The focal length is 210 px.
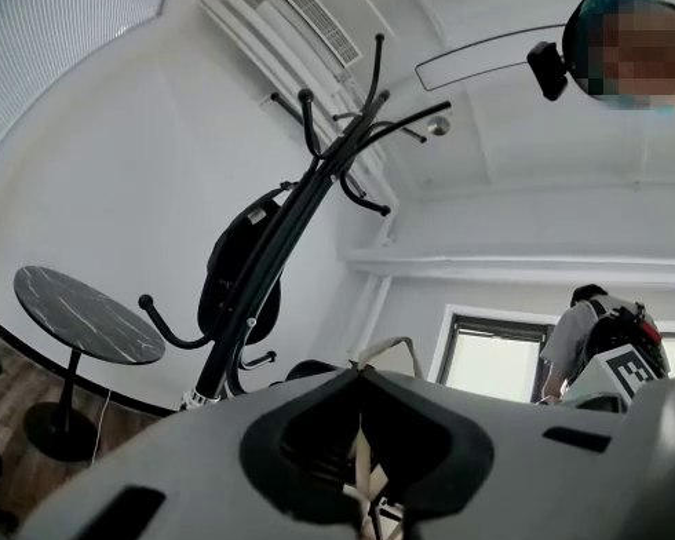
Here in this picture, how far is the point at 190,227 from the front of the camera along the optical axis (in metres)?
1.32

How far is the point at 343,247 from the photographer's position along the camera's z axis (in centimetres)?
239.3

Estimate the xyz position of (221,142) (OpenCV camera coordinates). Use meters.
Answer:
(-0.949, -1.010, 1.419)

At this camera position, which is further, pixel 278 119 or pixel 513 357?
pixel 278 119

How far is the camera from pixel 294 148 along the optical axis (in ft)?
6.22

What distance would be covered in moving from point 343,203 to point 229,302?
228.5 cm

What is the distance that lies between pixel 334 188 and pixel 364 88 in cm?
111.2

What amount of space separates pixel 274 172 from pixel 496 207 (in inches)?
90.79

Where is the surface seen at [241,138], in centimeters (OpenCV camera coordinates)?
(-83.1, -110.9, 153.4)

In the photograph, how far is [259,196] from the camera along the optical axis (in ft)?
5.51

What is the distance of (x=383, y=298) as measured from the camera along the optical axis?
6.984 feet

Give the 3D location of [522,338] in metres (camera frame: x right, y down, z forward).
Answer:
(1.649, 0.627, 1.409)

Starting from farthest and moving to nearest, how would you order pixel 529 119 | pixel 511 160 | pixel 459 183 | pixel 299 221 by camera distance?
pixel 459 183 > pixel 511 160 > pixel 529 119 > pixel 299 221

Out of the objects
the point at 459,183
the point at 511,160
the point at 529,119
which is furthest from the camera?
the point at 459,183

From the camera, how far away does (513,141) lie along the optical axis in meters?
1.45

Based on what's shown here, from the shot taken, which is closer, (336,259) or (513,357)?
(513,357)

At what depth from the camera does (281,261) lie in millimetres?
274

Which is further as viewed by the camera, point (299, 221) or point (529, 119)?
point (529, 119)

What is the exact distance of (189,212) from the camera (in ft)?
4.28

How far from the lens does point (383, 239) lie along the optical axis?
2.16 metres

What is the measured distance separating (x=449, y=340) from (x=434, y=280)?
0.63 meters

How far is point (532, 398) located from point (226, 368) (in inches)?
85.13

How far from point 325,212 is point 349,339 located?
1354 millimetres
